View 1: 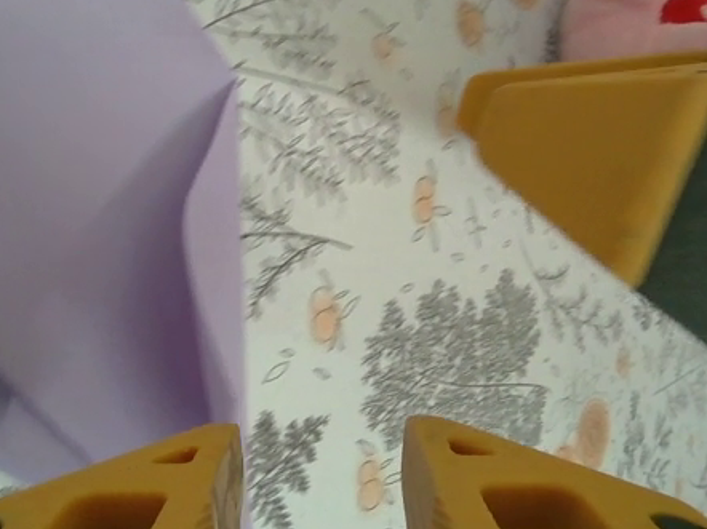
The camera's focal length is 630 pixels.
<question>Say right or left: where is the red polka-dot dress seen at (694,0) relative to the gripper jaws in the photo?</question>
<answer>right</answer>
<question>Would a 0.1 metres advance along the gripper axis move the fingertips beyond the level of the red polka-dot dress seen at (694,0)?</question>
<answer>no</answer>
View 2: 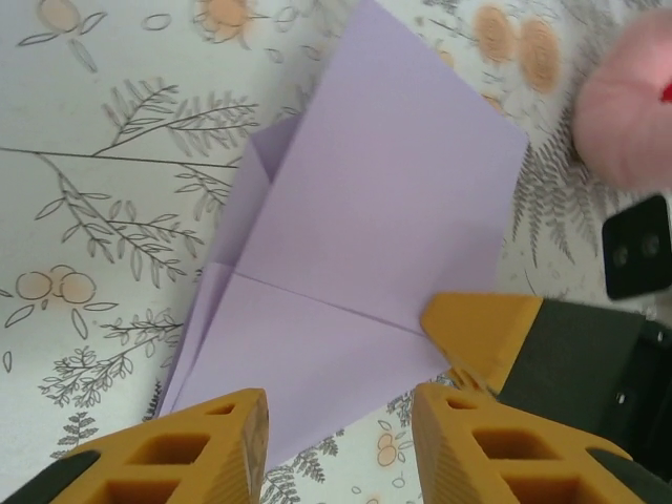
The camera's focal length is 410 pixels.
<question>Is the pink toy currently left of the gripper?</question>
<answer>no</answer>
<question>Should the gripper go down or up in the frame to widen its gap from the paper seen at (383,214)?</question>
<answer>down</answer>
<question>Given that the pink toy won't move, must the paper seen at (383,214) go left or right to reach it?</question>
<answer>right</answer>
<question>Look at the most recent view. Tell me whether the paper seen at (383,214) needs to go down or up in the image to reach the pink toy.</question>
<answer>up</answer>
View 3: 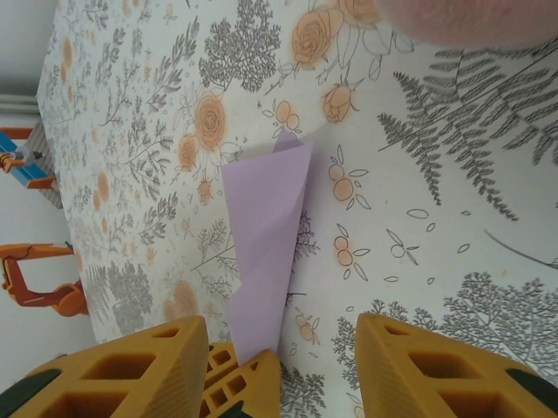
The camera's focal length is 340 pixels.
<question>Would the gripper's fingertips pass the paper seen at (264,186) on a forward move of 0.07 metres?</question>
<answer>no</answer>
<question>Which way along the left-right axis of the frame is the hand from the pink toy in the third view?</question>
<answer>left</answer>
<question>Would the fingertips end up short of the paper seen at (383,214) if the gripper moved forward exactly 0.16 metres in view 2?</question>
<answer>no</answer>
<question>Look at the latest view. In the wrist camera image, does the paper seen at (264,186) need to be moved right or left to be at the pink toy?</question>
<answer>right</answer>
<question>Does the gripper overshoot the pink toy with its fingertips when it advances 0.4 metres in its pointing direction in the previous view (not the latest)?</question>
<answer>yes</answer>
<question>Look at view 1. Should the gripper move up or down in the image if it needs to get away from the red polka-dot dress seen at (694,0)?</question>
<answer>down</answer>
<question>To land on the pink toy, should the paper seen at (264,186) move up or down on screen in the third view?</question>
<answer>up</answer>
